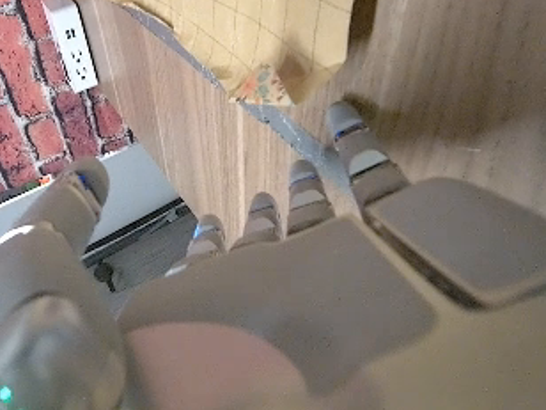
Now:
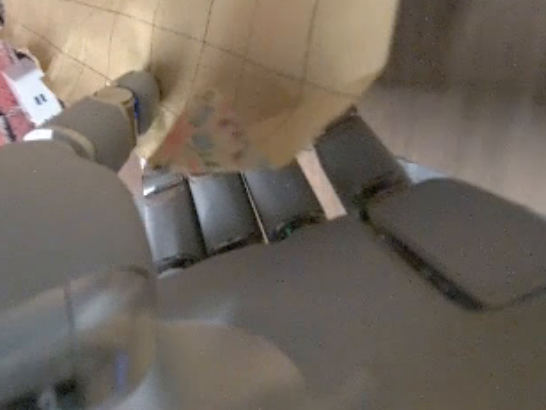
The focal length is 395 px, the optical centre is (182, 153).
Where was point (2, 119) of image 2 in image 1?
[33, 44]
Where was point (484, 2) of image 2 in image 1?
[367, 53]
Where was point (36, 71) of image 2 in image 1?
[70, 8]
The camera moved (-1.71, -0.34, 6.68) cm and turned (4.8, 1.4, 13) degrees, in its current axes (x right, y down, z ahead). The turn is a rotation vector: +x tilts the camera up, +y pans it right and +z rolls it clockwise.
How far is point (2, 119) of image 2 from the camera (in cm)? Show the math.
Same point in image 1: (33, 44)
Lens distortion: small, but non-square pixels can throw off triangulation
Estimated depth: about 64.6 cm
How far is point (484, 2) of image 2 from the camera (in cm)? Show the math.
Same point in image 1: (367, 53)
Lens distortion: small, but non-square pixels can throw off triangulation
Estimated depth: about 10.9 cm
